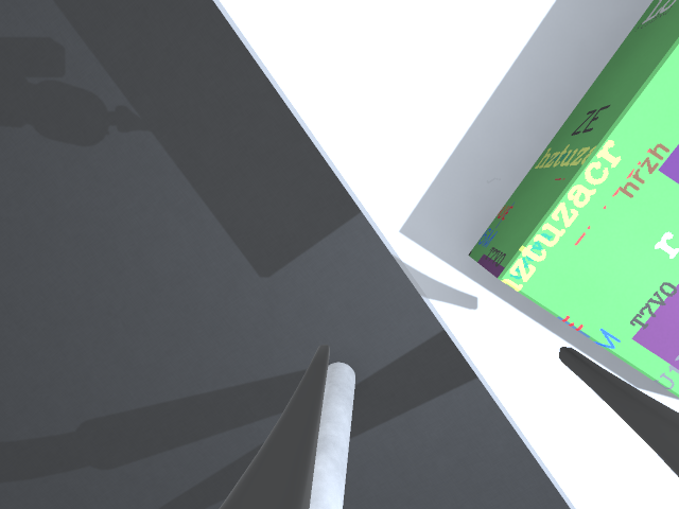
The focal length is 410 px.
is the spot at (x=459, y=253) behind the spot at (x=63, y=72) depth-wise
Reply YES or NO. NO.
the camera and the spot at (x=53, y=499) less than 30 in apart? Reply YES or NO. NO.
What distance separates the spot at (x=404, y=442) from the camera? 44.9 in.
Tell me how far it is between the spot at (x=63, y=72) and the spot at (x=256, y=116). 19.7 in.
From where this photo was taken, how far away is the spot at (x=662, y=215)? 4.5 in.
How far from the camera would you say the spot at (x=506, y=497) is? 45.0 in.
